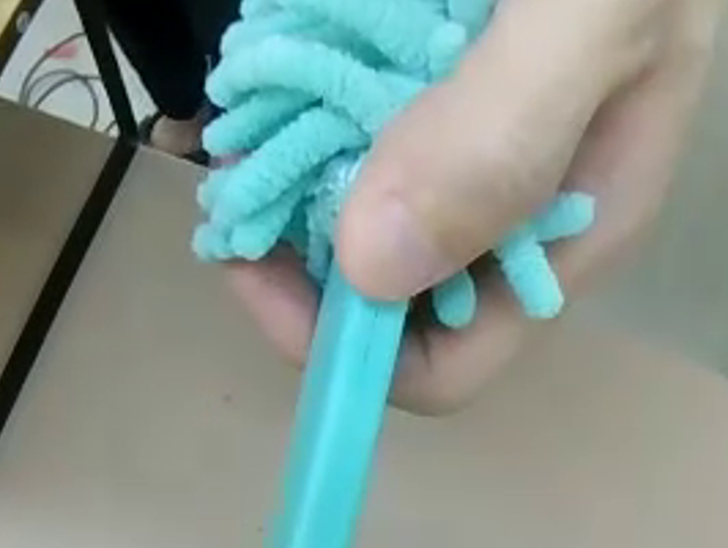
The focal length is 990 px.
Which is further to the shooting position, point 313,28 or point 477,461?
point 477,461

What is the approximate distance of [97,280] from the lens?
44.1cm

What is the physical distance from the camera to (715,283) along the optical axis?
1406 millimetres

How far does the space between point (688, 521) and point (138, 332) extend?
0.867ft

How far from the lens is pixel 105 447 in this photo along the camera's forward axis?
1.366ft

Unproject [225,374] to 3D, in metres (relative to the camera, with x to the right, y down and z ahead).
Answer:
(-0.061, 0.044, 0.431)

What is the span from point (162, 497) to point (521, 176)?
318mm

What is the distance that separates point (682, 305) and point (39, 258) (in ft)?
3.713

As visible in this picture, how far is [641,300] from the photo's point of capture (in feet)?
4.552

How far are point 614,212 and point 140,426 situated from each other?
0.305m

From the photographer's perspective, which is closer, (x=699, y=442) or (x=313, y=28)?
(x=313, y=28)

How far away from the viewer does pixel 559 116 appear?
5.29 inches

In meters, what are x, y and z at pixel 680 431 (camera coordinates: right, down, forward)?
(0.147, 0.069, 0.438)

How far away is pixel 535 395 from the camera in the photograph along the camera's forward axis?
0.438 metres

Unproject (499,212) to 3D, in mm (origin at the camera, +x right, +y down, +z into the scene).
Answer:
(18, -8, 133)

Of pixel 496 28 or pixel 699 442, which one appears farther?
pixel 699 442

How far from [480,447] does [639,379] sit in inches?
3.26

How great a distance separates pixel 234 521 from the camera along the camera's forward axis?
0.410 meters

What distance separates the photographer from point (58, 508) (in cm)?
40.6

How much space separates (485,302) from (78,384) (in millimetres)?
309

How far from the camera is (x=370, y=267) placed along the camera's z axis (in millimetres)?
132
